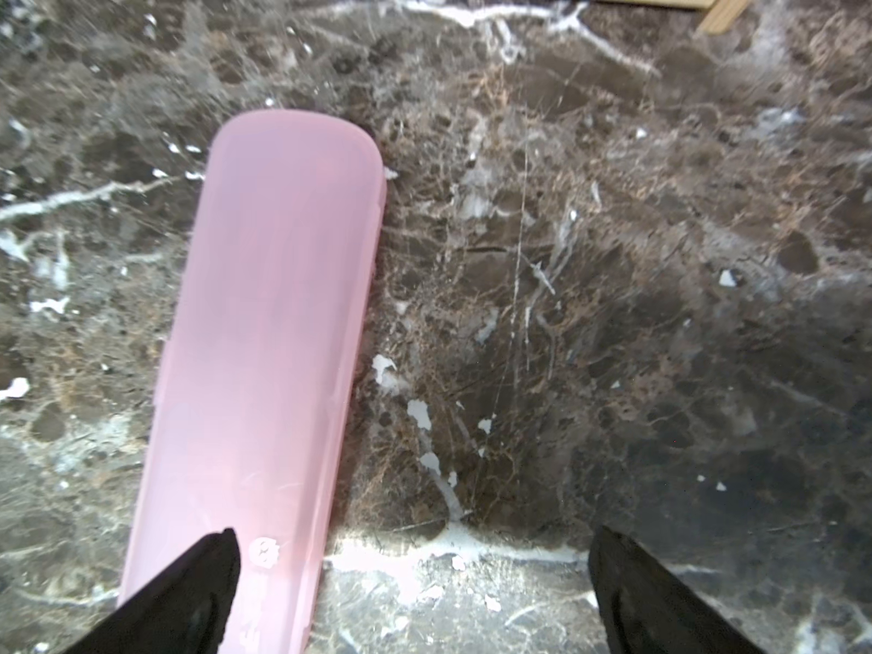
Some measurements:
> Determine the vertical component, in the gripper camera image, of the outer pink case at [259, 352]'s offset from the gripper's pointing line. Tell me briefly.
Should be 0.8 cm up.
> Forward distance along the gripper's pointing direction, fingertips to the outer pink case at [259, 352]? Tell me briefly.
Close to 8.1 cm.
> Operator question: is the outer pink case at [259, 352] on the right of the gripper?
No.
